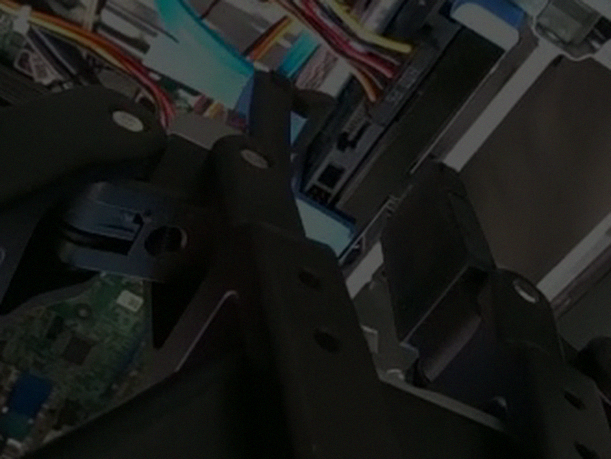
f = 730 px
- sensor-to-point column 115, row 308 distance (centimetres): 42.2
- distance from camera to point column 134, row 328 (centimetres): 43.0
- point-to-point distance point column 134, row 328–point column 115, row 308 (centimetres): 1.7
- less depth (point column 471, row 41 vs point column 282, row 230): point column 282, row 230
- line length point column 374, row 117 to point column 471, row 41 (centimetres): 3.1
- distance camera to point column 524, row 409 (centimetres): 9.5
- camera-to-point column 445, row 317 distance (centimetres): 12.5
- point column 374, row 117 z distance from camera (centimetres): 19.4
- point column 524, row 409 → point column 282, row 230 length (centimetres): 3.9
